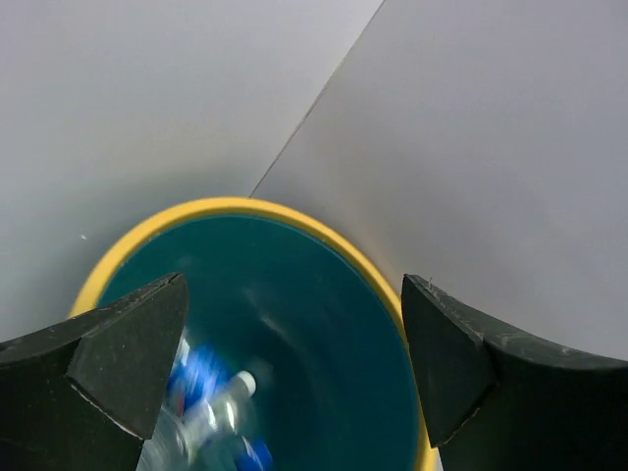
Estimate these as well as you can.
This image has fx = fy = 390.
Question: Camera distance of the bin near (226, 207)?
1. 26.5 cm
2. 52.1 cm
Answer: 1.

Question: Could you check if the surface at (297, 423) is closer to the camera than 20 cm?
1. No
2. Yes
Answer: 1.

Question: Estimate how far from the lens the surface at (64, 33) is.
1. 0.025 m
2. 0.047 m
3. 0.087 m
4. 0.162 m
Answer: 4.

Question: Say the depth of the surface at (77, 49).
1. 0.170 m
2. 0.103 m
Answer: 1.

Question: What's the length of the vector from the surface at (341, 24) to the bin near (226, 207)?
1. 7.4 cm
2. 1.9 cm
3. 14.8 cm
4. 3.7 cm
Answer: 3.

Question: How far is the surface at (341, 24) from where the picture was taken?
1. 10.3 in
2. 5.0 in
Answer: 1.

